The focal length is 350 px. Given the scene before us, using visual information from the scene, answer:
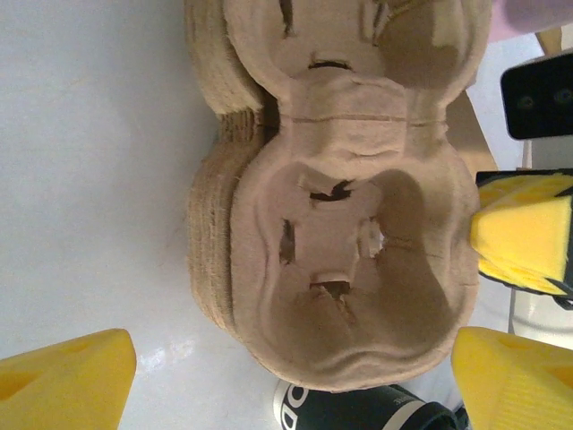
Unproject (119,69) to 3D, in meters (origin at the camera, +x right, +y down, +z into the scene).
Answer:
(-0.084, -0.073, 0.176)

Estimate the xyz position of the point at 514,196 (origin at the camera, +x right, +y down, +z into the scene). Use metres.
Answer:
(0.102, -0.008, 0.157)

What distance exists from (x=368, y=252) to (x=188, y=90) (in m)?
0.13

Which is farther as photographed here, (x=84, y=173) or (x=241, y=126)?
(x=84, y=173)

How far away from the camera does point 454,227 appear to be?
0.15m

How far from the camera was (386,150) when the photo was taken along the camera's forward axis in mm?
133

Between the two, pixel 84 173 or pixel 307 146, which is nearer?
pixel 307 146

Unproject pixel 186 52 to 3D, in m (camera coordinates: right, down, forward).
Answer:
(-0.056, -0.091, 0.196)

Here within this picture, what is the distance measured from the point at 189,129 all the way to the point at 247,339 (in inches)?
4.96

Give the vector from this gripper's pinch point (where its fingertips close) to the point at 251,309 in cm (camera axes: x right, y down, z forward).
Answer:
(-1.5, 0.1, 3.8)

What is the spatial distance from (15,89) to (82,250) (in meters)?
0.08

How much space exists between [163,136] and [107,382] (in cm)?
14.1

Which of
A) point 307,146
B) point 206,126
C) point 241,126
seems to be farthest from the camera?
point 206,126

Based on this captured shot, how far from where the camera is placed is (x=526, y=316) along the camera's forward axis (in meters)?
0.63

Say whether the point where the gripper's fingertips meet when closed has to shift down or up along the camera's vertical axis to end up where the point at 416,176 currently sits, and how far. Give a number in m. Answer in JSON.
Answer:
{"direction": "up", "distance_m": 0.051}

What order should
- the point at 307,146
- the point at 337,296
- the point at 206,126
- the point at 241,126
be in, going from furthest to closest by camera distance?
the point at 206,126 > the point at 337,296 > the point at 241,126 > the point at 307,146

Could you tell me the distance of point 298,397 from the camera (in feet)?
0.83

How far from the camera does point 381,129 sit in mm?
129

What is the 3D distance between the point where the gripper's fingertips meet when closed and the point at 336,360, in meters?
0.05

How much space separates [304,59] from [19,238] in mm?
151

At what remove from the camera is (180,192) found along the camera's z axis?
20.4 cm

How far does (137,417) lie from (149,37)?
0.21 meters

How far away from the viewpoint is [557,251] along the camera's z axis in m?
0.14

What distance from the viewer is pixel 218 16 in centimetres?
12.8

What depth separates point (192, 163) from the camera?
20.7cm

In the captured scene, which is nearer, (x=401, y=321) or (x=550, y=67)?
(x=401, y=321)

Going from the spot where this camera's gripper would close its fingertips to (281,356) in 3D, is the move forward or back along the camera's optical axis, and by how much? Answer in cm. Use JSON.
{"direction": "forward", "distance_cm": 4.2}
